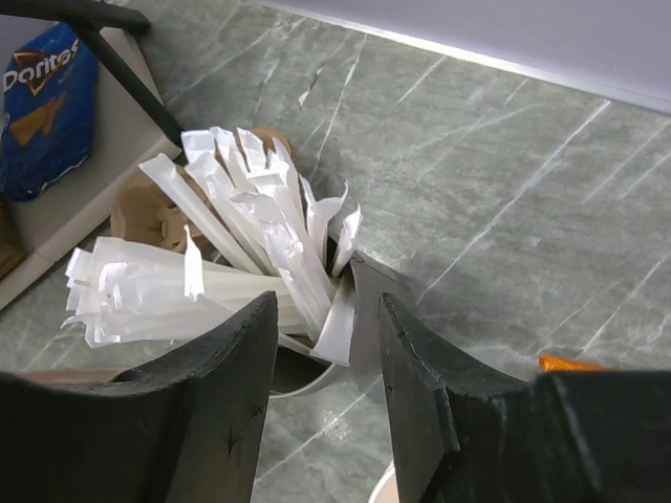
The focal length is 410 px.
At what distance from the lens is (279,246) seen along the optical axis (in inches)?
6.83

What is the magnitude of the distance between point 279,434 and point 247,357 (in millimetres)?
318

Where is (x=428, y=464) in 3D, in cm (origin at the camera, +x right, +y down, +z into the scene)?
(1.4, 3.5, 6.7)

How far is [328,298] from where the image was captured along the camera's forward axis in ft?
0.677

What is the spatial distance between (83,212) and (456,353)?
526mm

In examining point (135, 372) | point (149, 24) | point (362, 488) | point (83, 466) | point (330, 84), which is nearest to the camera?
point (83, 466)

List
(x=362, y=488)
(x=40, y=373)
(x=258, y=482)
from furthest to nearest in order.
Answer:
1. (x=40, y=373)
2. (x=258, y=482)
3. (x=362, y=488)

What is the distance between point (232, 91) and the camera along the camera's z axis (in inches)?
19.17

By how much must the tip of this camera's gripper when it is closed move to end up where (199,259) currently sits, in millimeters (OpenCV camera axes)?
(-63, -14, 46)

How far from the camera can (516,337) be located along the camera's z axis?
32.8 centimetres

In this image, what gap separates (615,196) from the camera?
1.058ft

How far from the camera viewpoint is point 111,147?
19.24 inches

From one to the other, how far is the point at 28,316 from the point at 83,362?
124 mm

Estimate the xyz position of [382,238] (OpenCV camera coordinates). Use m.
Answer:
(0.036, -0.010, 0.385)

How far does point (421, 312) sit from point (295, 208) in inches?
8.48

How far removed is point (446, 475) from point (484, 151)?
34.5 cm

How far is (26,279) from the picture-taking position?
0.524 metres

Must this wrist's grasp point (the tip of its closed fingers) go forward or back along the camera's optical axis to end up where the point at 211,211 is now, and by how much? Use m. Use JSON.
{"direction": "forward", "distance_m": 0.068}

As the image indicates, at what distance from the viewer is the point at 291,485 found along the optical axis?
1.213ft

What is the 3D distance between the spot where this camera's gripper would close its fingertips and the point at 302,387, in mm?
111

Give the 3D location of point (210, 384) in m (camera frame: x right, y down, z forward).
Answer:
(-0.024, 0.025, 0.075)

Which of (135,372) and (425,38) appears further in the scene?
(425,38)

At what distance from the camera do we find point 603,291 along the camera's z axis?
0.313m

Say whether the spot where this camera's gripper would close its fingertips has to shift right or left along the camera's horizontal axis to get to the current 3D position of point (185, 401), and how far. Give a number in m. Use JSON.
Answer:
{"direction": "left", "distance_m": 0.019}

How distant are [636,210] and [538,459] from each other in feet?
1.158

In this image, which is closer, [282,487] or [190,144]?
[190,144]

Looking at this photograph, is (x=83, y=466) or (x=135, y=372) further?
(x=135, y=372)
